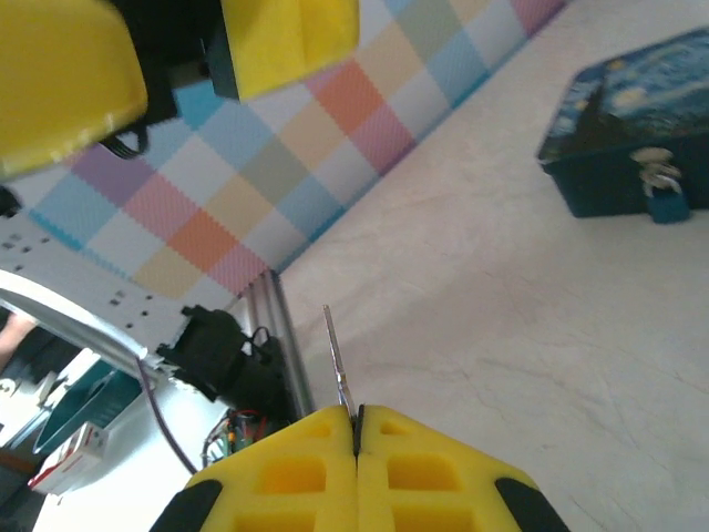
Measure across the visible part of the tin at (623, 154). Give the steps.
True span ≈ 14.2 cm
Opposite edges: (623, 54), (623, 214)
Span in pixels = 214 − 54 = 160 px
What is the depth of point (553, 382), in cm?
31.6
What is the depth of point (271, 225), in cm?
77.5
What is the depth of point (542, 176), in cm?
46.9
